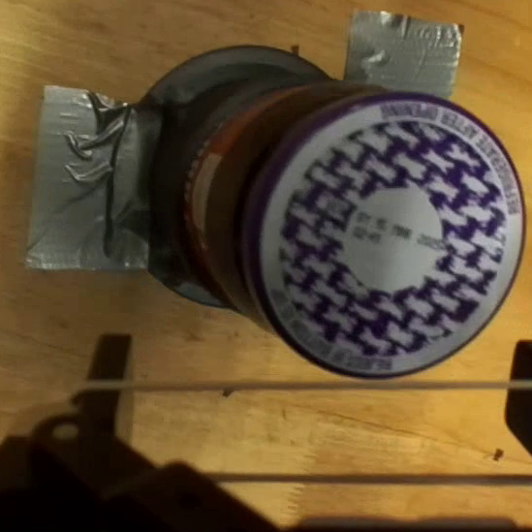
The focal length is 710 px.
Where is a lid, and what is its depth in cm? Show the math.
Location: (383, 213)
Endpoints: (300, 352), (468, 113)
Size in pixels = √((468 - 300)² + (352 - 113)²) = 292 px
True size ≈ 6.4 cm
Depth = focal length × true size / size in pixels = 710 × 6.4 / 292 = 15.6 cm
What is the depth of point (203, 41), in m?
0.275
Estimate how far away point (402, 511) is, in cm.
34.0
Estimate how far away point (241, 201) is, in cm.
16.4
